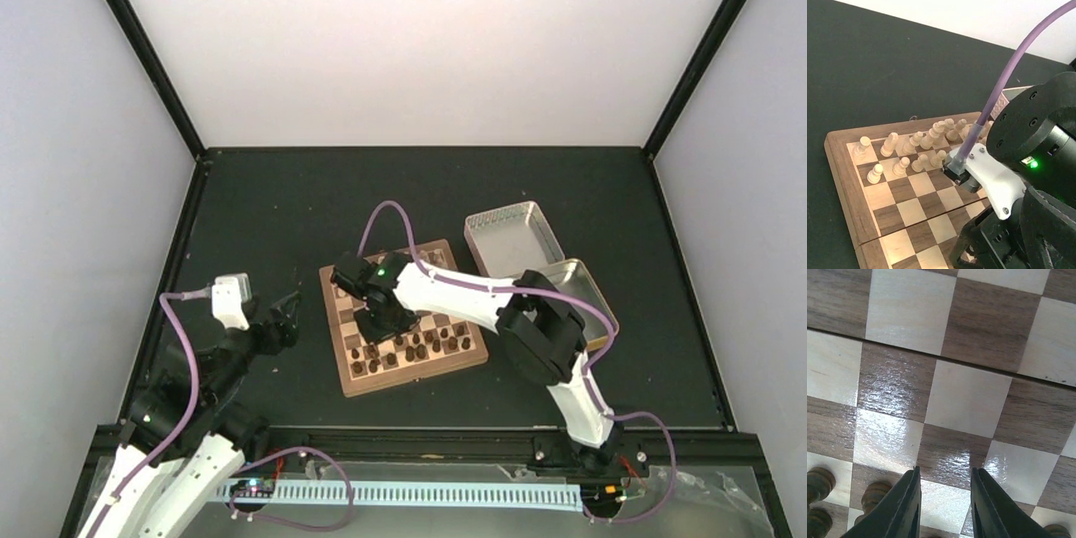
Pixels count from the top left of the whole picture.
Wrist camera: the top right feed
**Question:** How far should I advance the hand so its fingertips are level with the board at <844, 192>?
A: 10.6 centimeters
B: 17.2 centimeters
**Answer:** B

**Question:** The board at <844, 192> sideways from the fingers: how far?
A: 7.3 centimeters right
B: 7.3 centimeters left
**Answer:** B

